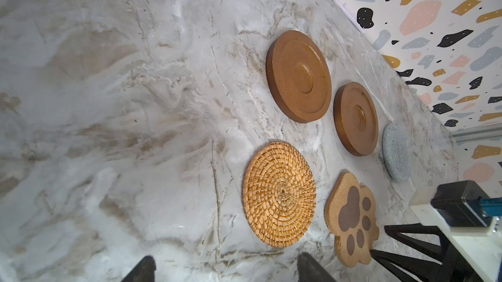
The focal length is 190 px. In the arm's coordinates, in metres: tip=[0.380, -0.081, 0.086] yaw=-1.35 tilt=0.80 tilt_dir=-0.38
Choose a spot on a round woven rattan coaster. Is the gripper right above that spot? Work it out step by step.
Round woven rattan coaster: at (279, 189)
Going straight down, the gripper lands at: (180, 235)
Error right in the image ~ 0.105 m
Error up in the image ~ 0.034 m
Image right, in the arm's axes = (cos(yaw), sin(yaw)) = (cos(-1.35), sin(-1.35)) = (0.219, -0.976)
Image up, in the arm's axes = (-sin(yaw), cos(yaw)) = (0.976, 0.219)
Move = error right * image right + error up * image up = 0.105 * (0.219, -0.976) + 0.034 * (0.976, 0.219) = (0.056, -0.095) m
Target = tip + move = (0.380, -0.081) + (0.056, -0.095) = (0.436, -0.176) m
Distance to move = sqrt(0.056**2 + (-0.095)**2) = 0.110 m
Lined up (within 0.02 m)? 0.110 >= 0.02, so no
